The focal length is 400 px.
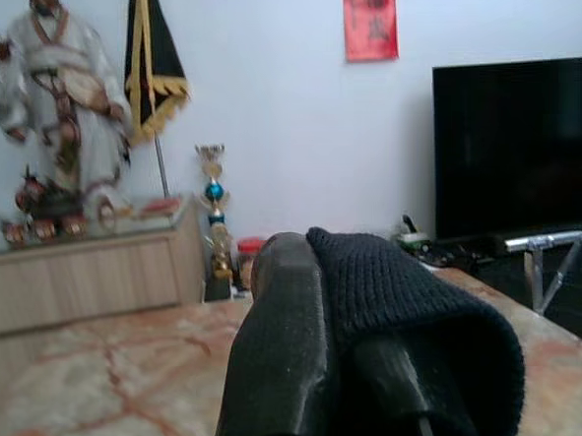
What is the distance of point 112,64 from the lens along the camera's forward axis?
50.22 inches

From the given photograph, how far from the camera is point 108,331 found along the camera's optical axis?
2.528 feet

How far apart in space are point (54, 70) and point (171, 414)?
109.0 cm

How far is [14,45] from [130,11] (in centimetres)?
34.5

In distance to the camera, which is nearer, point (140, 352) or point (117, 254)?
point (140, 352)

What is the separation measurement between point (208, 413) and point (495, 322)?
19.60 inches

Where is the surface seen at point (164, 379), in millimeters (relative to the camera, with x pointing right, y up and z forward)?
(-183, -234, 574)

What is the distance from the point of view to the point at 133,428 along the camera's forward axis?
0.474 metres

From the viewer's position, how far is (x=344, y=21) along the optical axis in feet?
4.437

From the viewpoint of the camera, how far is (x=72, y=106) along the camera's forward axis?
3.843 feet

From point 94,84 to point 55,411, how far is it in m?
0.969

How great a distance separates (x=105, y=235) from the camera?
856 millimetres

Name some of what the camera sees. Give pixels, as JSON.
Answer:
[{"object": "television", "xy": [516, 145]}]

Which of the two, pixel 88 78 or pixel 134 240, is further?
pixel 88 78

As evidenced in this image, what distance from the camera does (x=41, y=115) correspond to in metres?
1.168

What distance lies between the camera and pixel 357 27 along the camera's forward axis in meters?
1.358

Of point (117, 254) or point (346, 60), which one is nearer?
point (117, 254)

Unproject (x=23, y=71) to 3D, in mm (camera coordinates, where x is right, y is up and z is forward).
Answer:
(-775, 424, 1163)
